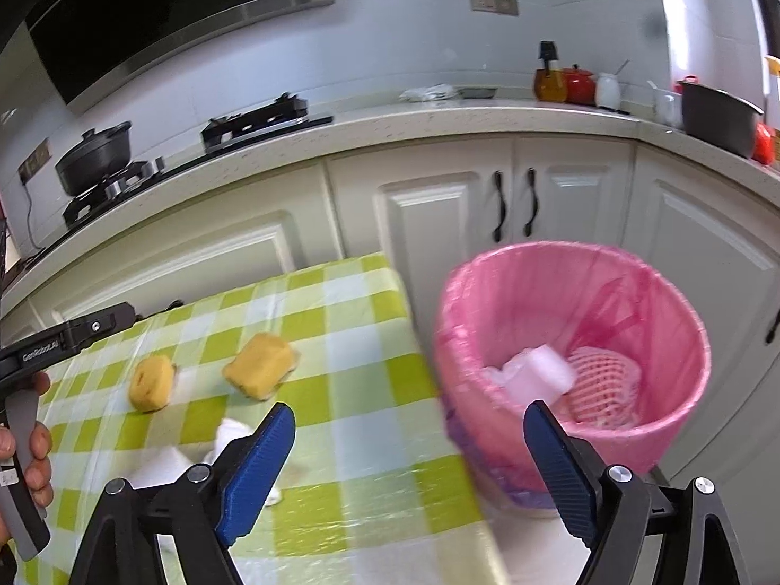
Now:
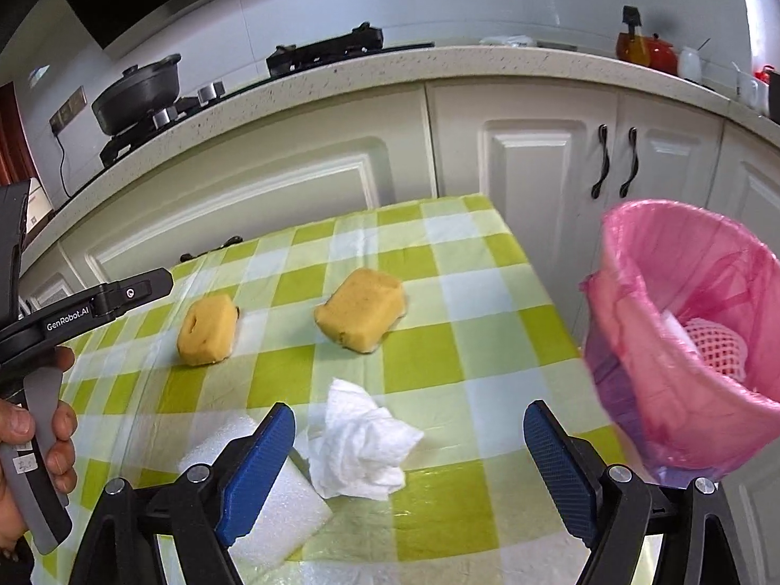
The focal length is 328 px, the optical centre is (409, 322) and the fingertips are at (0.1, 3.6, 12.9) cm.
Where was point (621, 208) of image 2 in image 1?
[476, 259]
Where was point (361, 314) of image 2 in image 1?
[254, 371]
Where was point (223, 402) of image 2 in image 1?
[163, 440]
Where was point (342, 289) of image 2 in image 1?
[244, 351]
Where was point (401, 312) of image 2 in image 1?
[290, 366]
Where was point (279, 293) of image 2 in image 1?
[206, 352]
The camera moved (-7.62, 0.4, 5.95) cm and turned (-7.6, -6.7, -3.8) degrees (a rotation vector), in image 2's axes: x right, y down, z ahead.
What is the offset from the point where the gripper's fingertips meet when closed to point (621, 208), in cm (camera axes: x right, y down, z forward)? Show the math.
Same point in image 1: (476, 259)
Lens distortion: too large to triangulate
Depth ≈ 22.1 cm
Right of the camera ≈ 17.8 cm
Down from the camera ≈ -9.5 cm
From the fingertips = (right, down, depth) − fingertips = (17.8, -9.5, 22.1) − (0.1, 3.6, 12.9) = (17.7, -13.1, 9.2) cm
Between the fingers? no
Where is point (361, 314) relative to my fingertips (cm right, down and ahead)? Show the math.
Same point in image 1: (254, 371)
Lens distortion: too large to triangulate
Depth ≈ 23.8 cm
Right of the camera = (x − centre x) × depth / focal length = (361 − 409) × 23.8 / 328 = -3.5 cm
Down from the camera = (y − centre y) × depth / focal length = (314 − 322) × 23.8 / 328 = -0.6 cm
From the fingertips = (right, down, depth) − fingertips = (-3.5, -0.6, 23.8) − (0.1, 3.6, 12.9) = (-3.6, -4.2, 10.9) cm
Between the fingers? no
